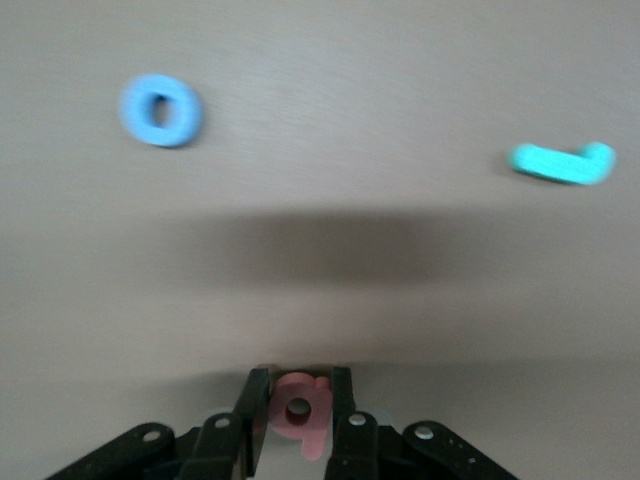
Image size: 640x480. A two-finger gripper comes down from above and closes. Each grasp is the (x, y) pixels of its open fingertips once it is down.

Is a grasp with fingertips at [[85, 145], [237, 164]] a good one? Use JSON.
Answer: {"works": false, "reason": "slips"}

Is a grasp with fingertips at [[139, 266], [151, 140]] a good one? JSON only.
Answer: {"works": false, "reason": "finger_hits_object"}

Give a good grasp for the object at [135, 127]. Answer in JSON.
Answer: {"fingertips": [[144, 172], [186, 50]]}

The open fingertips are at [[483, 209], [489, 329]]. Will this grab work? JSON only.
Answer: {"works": false, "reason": "misses"}

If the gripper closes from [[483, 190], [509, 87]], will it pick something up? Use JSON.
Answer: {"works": false, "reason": "slips"}

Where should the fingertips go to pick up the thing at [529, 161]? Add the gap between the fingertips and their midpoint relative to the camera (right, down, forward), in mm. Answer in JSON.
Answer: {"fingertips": [[552, 210], [558, 114]], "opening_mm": 35, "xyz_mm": [86, -30, 143]}

